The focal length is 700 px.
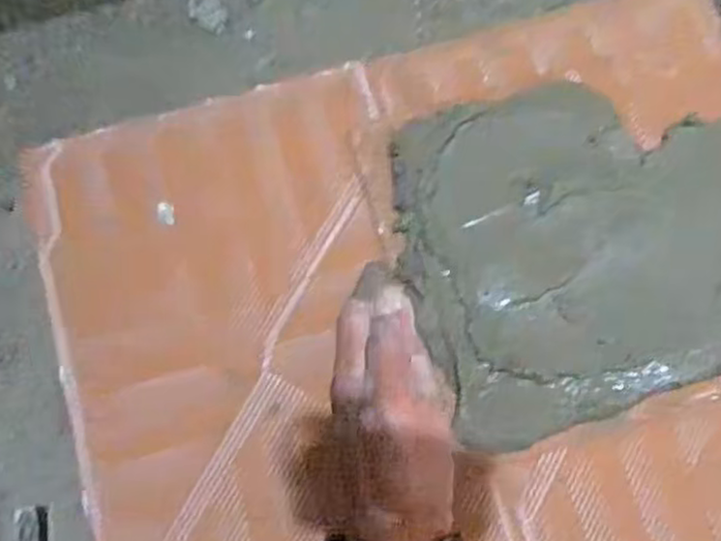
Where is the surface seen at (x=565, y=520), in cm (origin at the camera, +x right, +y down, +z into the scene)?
(12.5, 15.1, 39.6)

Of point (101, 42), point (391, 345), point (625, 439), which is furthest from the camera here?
point (101, 42)

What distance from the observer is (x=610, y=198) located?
45.0 cm

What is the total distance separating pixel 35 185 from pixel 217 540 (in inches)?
10.48

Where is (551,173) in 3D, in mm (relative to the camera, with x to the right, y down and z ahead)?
(124, -59, 457)

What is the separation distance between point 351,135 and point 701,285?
9.80 inches

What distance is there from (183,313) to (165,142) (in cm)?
12.1

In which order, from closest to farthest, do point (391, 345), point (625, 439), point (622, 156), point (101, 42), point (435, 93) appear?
point (391, 345) < point (625, 439) < point (622, 156) < point (435, 93) < point (101, 42)

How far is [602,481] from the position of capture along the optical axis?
0.40 meters

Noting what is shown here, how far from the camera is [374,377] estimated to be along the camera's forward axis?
1.047 feet

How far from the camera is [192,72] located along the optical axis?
2.003 ft

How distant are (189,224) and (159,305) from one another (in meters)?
0.06

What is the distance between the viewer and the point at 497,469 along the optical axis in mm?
407

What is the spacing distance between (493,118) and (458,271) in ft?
0.35

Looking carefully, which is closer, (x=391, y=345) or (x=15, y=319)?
(x=391, y=345)

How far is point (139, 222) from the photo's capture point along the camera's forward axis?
0.49 meters

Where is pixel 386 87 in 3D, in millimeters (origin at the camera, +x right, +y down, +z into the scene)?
(21, -122, 517)

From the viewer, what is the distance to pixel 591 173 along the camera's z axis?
45.8cm

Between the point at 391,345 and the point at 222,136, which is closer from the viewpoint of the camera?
the point at 391,345

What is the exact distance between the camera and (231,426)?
44.1 cm

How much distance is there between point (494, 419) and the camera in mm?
411

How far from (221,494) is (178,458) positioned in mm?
35

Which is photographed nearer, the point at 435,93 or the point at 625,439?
the point at 625,439
